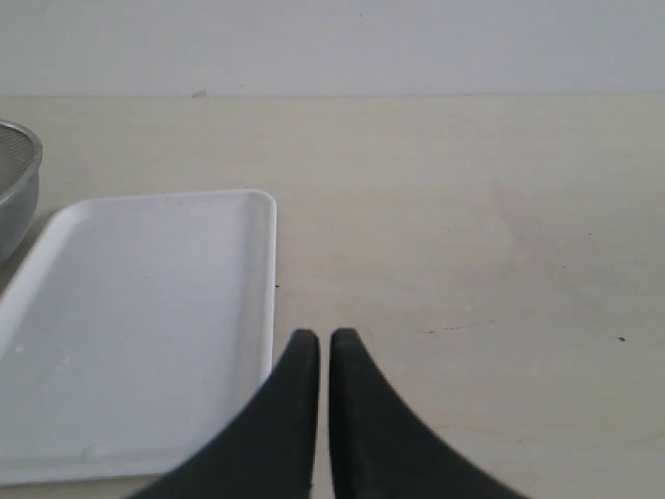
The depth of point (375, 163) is 20.6 inches.
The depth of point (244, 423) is 3.0 inches.
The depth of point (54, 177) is 20.5 inches.
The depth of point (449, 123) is 23.3 inches.
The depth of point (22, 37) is 25.3 inches.
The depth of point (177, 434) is 11.4 inches.
